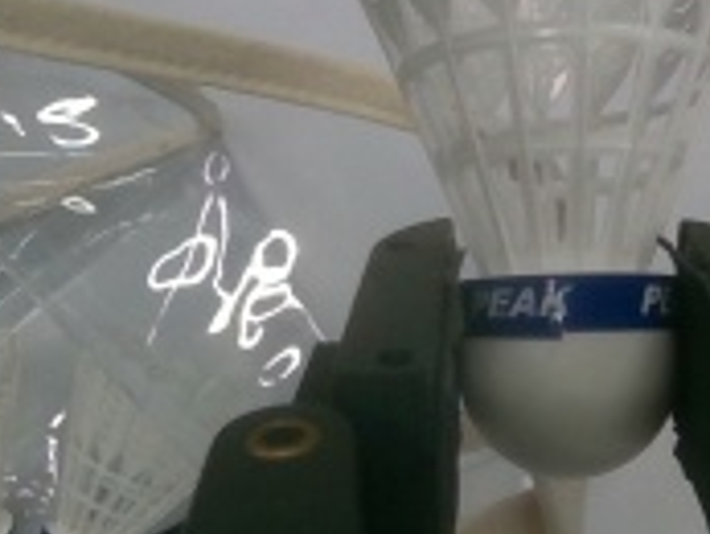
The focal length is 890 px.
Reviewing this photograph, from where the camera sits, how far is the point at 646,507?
0.327 metres

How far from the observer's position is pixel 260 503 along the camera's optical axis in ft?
0.217

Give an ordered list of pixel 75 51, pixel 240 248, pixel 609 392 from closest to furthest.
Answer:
pixel 609 392 < pixel 75 51 < pixel 240 248

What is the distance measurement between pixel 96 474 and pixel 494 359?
242mm

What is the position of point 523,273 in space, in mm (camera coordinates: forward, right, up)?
(89, 17, -1)

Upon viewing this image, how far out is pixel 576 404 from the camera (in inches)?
3.49

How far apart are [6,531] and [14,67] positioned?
160mm

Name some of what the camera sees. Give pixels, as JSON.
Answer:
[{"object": "white feathered shuttlecock", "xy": [564, 59]}]

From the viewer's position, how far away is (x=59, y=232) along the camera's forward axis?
0.321 metres

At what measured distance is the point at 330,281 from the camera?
33.3cm

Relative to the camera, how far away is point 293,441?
0.247 ft

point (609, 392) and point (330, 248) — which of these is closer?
point (609, 392)

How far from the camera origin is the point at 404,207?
1.136ft

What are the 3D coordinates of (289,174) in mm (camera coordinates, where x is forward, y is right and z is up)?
(343, -23, 35)

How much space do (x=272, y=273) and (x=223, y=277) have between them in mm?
17

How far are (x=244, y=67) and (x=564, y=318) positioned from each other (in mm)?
102

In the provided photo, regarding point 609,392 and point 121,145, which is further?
point 121,145

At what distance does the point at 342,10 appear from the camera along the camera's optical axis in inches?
14.39
